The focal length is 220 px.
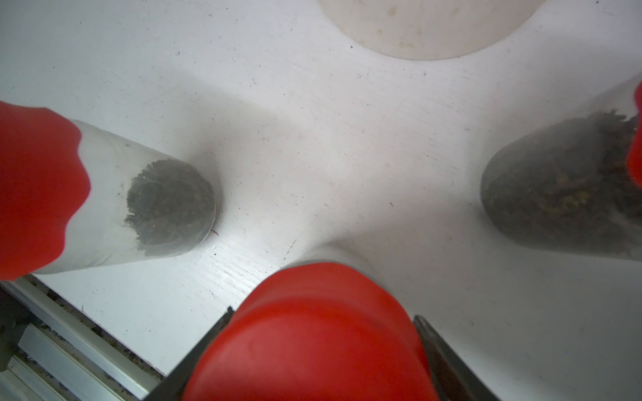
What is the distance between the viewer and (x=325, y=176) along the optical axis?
0.616 ft

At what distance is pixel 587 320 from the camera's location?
155mm

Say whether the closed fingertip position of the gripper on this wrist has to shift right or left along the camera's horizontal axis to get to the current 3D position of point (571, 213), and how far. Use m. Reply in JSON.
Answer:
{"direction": "right", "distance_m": 0.110}

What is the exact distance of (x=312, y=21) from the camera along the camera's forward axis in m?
0.206

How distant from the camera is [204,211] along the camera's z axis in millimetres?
170

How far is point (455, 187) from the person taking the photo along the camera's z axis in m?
0.175

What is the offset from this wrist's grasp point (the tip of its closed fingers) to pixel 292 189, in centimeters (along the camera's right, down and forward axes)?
(-2.6, -5.8, 9.4)

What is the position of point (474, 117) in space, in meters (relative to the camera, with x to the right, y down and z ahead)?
(0.121, -0.061, 0.179)

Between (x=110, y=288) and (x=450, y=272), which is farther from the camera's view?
(x=110, y=288)

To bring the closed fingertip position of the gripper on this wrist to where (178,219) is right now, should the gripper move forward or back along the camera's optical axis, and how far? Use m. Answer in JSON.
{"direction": "forward", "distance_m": 0.053}

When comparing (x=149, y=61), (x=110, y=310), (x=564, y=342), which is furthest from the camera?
(x=149, y=61)

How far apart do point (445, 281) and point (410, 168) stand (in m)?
0.084

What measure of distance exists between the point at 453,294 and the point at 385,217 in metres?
0.072

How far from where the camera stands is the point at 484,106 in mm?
179

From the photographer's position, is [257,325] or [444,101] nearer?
[257,325]

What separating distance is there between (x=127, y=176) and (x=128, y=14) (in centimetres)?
23.1

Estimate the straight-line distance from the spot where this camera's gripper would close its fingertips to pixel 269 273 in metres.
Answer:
0.100

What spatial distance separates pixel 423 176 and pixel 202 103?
0.206 meters

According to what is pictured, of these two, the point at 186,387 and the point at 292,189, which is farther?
the point at 292,189

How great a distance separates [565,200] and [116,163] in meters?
0.213

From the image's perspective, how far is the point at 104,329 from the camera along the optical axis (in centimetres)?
20.0

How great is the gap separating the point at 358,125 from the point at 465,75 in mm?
94

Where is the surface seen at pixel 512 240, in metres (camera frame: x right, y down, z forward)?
(0.132, 0.026, 0.157)

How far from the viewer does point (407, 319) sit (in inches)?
3.06

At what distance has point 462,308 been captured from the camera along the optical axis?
16.5 centimetres

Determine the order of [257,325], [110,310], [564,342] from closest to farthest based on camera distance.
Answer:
[257,325], [564,342], [110,310]

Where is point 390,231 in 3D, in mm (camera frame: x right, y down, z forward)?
(53, 23, 177)
